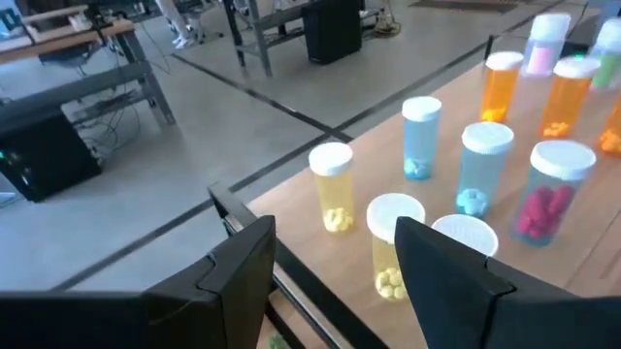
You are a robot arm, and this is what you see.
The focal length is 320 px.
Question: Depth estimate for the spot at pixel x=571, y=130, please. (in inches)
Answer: 10.7 in

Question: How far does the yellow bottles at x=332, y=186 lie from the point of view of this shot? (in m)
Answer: 0.199 m

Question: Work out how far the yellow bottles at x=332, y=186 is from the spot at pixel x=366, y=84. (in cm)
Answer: 269.7 cm

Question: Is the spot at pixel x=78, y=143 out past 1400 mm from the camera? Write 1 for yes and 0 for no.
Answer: 1

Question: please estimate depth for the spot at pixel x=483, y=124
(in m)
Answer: 0.195 m

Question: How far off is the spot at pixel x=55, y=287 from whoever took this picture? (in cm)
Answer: 151.8 cm

